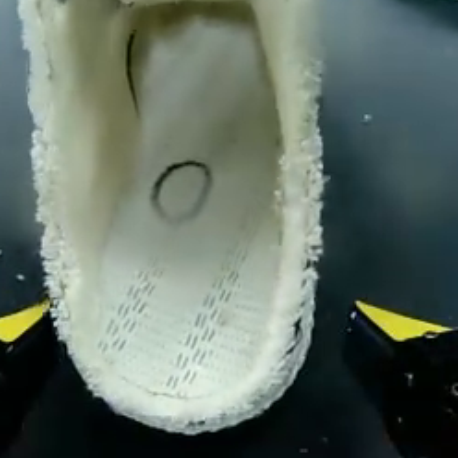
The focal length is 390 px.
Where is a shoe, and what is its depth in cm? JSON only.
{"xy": [170, 41], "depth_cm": 22.5}
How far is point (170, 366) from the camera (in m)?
0.108
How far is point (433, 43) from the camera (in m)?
0.264
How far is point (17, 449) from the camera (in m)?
0.096
